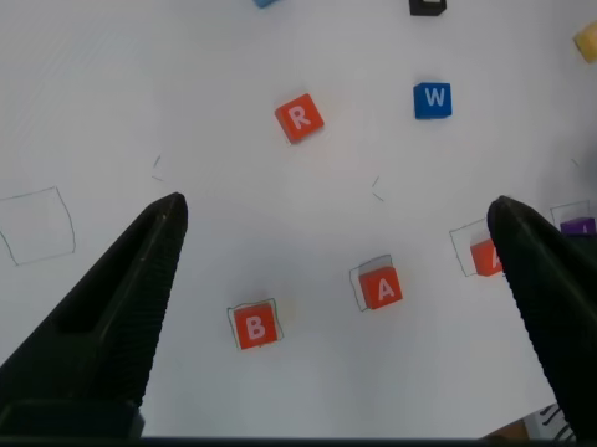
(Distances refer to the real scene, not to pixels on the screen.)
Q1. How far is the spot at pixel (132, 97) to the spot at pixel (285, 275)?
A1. About 18.5 centimeters, straight-line.

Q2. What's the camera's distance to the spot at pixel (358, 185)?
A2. About 35.5 centimeters from the camera.

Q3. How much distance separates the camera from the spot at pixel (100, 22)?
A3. About 30.2 centimeters.

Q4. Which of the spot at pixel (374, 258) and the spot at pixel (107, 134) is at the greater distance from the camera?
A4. The spot at pixel (374, 258) sits farther back.

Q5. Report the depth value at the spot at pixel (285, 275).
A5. The depth is 33.9 centimeters.

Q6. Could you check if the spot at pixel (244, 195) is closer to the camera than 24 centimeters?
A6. No.

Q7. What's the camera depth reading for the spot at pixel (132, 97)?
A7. Maybe 30.8 centimeters.

